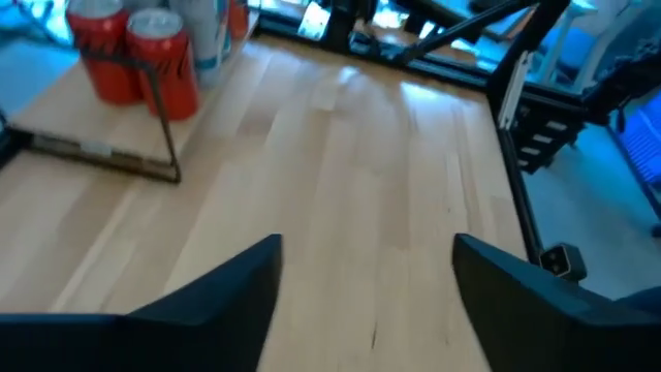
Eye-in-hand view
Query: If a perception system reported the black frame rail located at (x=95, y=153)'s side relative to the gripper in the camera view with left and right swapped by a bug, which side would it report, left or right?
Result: right
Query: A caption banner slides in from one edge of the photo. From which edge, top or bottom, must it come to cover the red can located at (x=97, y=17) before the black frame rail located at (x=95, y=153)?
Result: top
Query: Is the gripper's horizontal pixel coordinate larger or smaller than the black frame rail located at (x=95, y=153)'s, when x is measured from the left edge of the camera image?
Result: larger
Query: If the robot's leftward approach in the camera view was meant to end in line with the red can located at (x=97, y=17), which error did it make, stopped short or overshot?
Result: stopped short
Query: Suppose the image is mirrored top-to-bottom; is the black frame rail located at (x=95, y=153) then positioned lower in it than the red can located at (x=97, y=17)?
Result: no
